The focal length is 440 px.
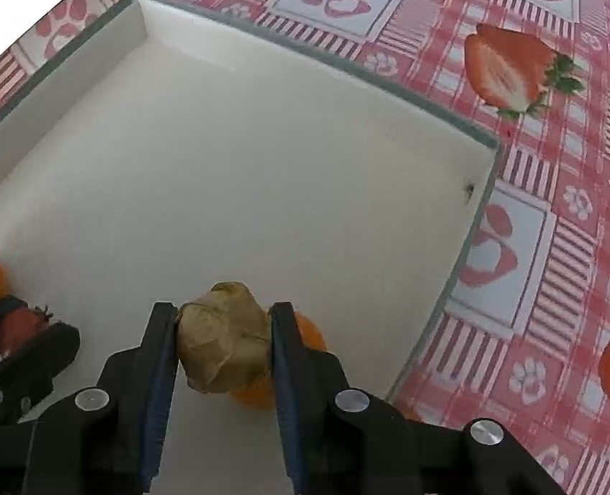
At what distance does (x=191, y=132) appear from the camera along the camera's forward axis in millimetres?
203

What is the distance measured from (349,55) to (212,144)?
0.10 m

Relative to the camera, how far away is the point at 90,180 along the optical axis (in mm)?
191

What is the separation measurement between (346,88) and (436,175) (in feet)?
0.18

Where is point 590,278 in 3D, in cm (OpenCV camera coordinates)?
(13.9, 1.8, 18.2)

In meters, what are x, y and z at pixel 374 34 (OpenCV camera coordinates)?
(0.046, -0.124, 0.240)

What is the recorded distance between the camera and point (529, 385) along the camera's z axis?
16.3 centimetres

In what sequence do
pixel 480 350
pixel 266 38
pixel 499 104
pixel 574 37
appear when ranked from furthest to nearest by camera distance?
pixel 574 37
pixel 499 104
pixel 266 38
pixel 480 350

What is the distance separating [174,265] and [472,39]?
218 millimetres

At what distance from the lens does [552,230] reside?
19.0cm

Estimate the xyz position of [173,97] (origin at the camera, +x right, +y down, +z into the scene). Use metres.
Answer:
(-0.067, -0.077, 0.212)

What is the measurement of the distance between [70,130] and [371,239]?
0.529 ft

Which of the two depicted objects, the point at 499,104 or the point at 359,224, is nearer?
the point at 359,224

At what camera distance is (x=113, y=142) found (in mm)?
200

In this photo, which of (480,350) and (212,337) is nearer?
(212,337)

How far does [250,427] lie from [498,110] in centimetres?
19.7

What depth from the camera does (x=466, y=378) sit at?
0.16 meters

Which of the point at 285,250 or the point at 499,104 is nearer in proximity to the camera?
the point at 285,250

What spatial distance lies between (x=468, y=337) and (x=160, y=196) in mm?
145

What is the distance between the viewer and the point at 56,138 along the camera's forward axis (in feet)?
0.66

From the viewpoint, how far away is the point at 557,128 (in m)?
0.21

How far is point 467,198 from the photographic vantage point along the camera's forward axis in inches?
7.49

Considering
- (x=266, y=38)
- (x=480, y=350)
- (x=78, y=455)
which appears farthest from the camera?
(x=266, y=38)
